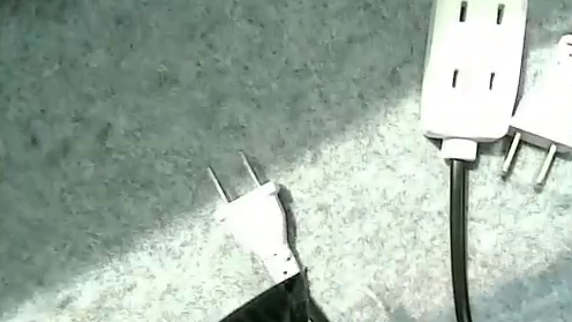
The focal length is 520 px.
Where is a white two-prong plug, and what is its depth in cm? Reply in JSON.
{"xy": [254, 218], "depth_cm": 18.4}
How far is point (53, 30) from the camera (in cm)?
19.2
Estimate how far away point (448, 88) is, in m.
0.167
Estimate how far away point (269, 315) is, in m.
0.116
